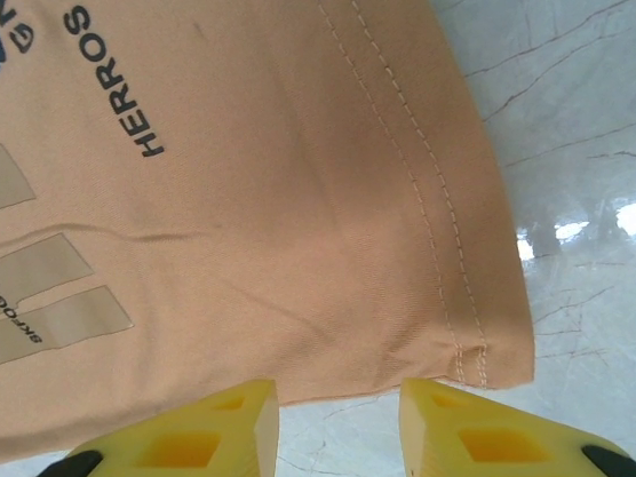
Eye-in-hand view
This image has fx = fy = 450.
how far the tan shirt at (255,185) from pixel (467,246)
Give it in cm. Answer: 5.2
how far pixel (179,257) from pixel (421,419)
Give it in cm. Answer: 8.1
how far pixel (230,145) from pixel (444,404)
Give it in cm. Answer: 7.3
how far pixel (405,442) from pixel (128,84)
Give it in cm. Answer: 10.1
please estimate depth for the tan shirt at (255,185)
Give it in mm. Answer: 110
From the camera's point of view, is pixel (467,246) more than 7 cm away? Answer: Yes.
